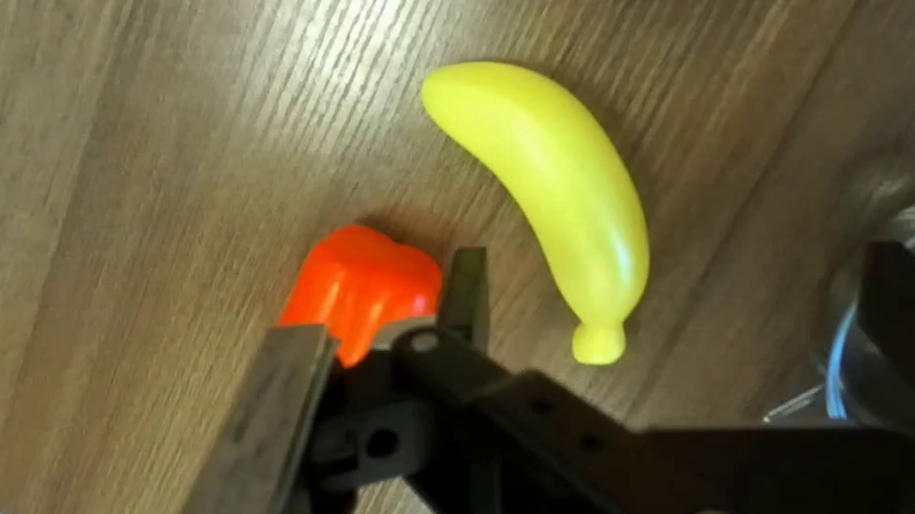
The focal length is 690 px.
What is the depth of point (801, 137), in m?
0.199
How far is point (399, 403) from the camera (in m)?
0.111
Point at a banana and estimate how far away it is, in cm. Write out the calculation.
Position in the image: (510, 115)
Endpoints: (479, 62), (630, 312)
Span in the image = sqrt((630 - 479)^2 + (312 - 62)^2) = 292 px
Real span ≈ 8.6 cm
Depth = focal length * real span / span in the image = 690 * 8.6 / 292 = 20.3 cm
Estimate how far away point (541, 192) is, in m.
0.193
